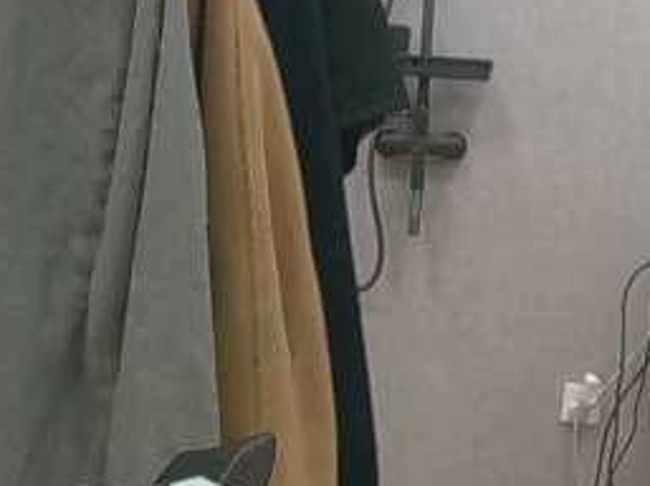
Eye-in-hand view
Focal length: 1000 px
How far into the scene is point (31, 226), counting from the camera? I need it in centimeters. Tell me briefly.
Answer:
The distance between the lens and point (31, 226) is 72.0 cm.
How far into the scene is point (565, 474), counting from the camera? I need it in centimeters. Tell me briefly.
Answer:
The z-distance from the camera to point (565, 474) is 223.7 cm.
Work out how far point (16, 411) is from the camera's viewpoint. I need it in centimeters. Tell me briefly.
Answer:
Point (16, 411) has a depth from the camera of 72.4 cm.
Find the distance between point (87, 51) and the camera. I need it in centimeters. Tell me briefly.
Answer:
Point (87, 51) is at a depth of 71.2 cm.
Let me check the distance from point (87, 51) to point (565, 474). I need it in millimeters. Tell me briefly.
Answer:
Measured in 3D, the distance from point (87, 51) to point (565, 474) is 1808 mm.
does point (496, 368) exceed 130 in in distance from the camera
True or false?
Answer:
False.
